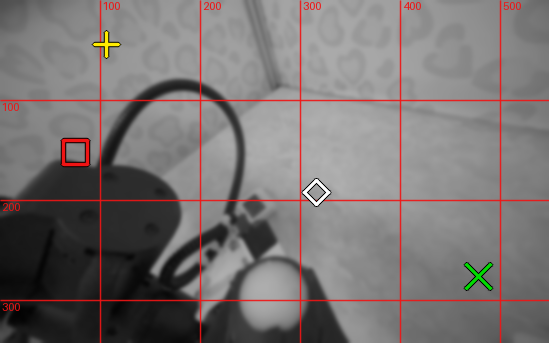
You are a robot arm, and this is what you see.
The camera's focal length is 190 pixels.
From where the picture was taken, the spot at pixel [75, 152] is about 18 inches away.
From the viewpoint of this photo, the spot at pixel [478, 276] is 8 inches away.
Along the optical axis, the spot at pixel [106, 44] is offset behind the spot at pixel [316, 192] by 4 inches.
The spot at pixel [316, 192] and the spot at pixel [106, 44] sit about 21 inches from each other.
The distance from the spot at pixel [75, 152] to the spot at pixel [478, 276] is 29 inches.
